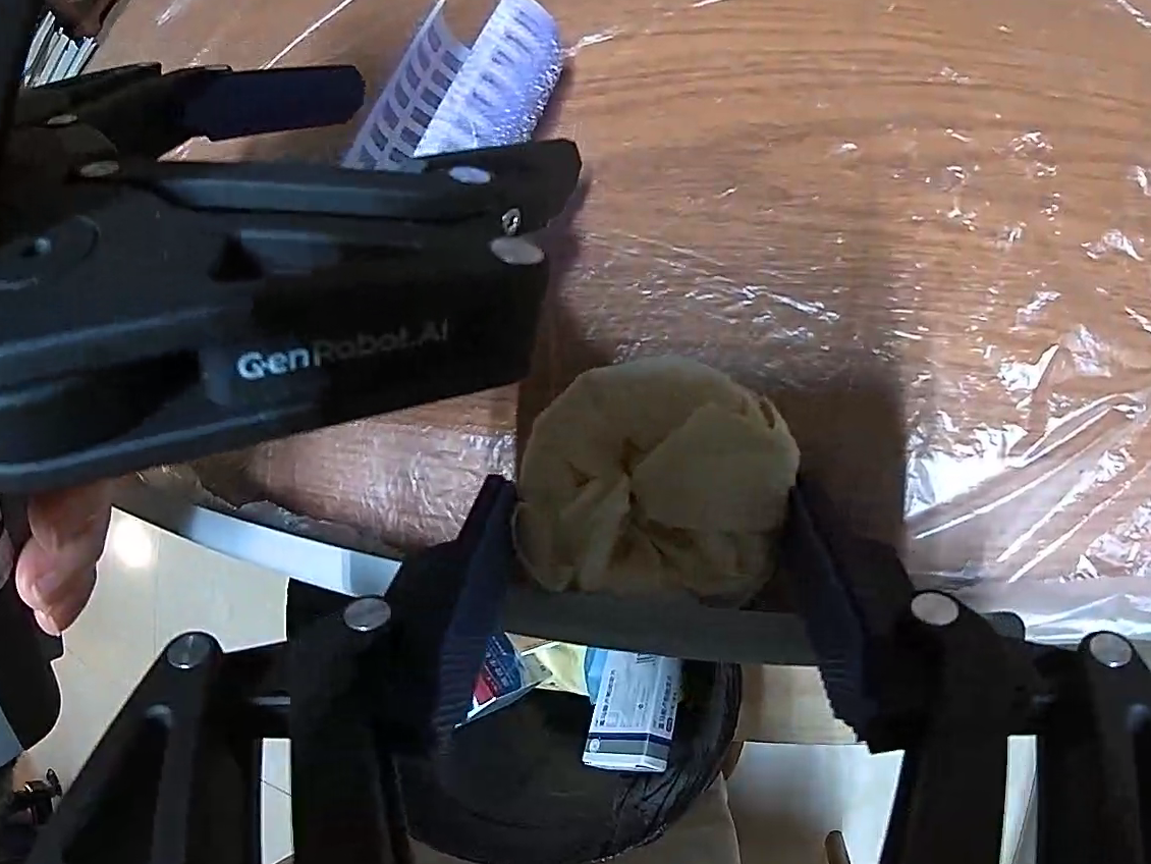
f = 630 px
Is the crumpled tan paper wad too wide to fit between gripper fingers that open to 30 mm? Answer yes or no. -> yes
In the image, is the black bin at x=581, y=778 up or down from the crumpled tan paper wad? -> down
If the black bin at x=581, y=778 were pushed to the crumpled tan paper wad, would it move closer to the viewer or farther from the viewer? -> closer
